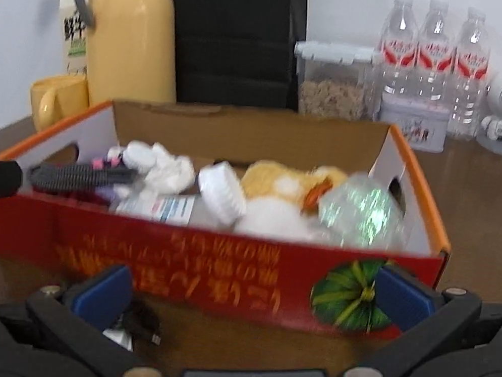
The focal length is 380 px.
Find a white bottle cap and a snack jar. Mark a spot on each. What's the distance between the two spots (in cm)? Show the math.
White bottle cap: at (221, 191), depth ≈ 23.7 cm
Snack jar: at (339, 77), depth ≈ 51.8 cm
Offset in the image plane ≈ 20.9 cm
Depth offset = 51.8 - 23.7 = 28.1 cm
Distance = √(offset in the image plane² + depth offset²) = √(20.9² + 28.1²) = 35.0 cm
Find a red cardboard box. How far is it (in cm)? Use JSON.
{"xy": [299, 286], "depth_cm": 19.8}
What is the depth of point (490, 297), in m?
0.24
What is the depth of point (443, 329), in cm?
6.9
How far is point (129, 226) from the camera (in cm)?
20.1
